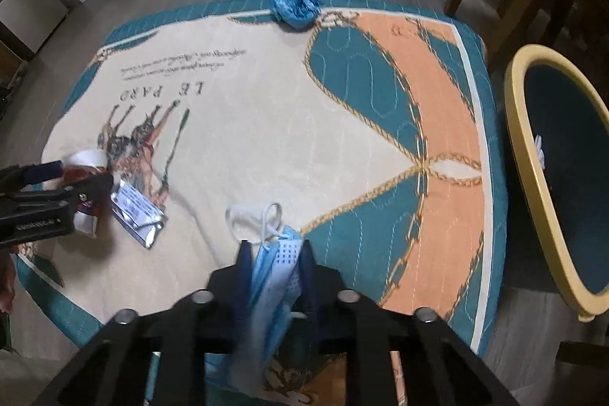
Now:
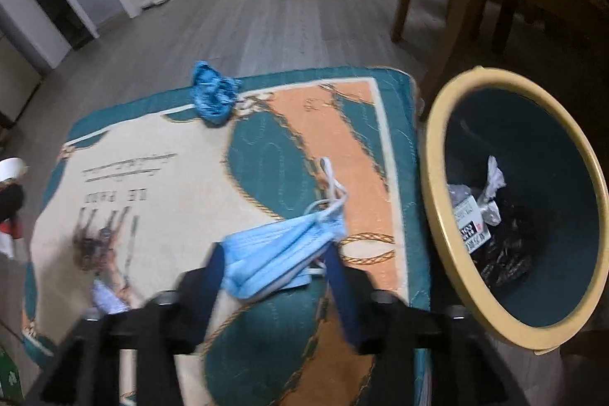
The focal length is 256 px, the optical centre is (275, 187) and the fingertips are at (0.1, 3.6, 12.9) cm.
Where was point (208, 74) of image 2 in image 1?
out of view
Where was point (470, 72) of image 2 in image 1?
[538, 46]
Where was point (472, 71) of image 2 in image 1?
[539, 45]
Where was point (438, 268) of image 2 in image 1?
[514, 207]
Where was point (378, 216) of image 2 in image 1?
[467, 142]
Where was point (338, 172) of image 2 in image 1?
[429, 93]
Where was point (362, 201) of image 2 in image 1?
[452, 123]
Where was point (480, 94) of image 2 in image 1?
[543, 68]
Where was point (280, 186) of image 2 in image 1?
[370, 93]
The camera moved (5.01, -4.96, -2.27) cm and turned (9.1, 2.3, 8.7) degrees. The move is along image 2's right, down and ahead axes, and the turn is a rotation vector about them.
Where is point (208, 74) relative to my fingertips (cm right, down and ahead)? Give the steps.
In image 1: out of view, so can't triangulate
Estimated depth ≈ 24.4 cm
Right of the camera ≈ -7.1 cm
Down from the camera ≈ -11.9 cm
From the fingertips = (right, down, depth) - fingertips = (-7.1, -11.9, 24.4) - (0.1, 3.6, 12.9) = (-7.2, -15.5, 11.5) cm
Between the fingers? no
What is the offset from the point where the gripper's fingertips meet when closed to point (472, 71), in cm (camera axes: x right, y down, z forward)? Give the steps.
In image 1: (539, 45)
Lens distortion: too large to triangulate
Estimated depth ≈ 17.4 cm
Right of the camera ≈ 19.1 cm
Down from the camera ≈ -11.4 cm
From the fingertips = (right, down, depth) - fingertips = (19.1, -11.4, 17.4) - (0.1, 3.6, 12.9) = (19.0, -15.0, 4.5) cm
Between the fingers? no
